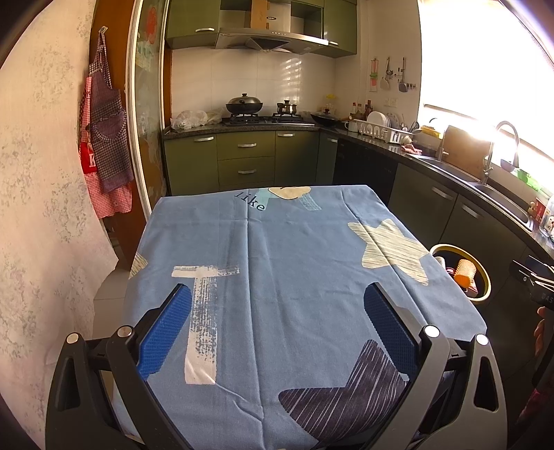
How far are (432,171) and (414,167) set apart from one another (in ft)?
0.373

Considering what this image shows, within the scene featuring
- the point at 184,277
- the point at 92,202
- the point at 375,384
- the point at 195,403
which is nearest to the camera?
the point at 195,403

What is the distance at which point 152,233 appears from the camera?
0.415 m

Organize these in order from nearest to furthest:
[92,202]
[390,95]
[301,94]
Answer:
[92,202], [390,95], [301,94]

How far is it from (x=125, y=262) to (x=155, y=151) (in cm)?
80.2

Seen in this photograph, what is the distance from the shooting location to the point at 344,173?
146.7 cm

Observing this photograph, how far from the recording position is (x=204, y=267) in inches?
13.71

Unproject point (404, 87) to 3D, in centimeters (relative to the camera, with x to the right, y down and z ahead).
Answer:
(105.8, -114.7, 120.5)

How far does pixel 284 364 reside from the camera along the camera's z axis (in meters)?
0.214

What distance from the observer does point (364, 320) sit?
26.5 centimetres

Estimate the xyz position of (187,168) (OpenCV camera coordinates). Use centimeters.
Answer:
(-66.7, -46.1, 148.9)

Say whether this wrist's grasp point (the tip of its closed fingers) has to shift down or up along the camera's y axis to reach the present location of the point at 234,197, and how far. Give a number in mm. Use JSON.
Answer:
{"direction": "up", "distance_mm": 113}

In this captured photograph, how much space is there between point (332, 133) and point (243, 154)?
70.9 cm

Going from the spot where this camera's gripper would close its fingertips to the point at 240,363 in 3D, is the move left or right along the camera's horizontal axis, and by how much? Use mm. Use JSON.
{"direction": "left", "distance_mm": 40}

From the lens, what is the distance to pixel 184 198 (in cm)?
52.2

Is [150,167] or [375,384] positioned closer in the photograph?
[375,384]

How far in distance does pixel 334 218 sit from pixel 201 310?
0.364 meters

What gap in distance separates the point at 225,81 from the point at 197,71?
0.963 ft

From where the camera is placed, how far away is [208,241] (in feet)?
1.335

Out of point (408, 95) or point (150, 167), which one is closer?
point (150, 167)

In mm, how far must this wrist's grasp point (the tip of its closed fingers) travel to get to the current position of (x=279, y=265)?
231

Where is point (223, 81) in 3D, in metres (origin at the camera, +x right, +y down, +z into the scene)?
(-0.485, -1.375, 1.614)

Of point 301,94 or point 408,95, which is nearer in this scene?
point 408,95

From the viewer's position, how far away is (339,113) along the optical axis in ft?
5.764

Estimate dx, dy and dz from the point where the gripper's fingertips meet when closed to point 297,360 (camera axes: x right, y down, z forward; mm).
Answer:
(27, 123, 88)

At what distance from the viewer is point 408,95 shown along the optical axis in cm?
120.7

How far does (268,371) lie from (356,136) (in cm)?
151.1
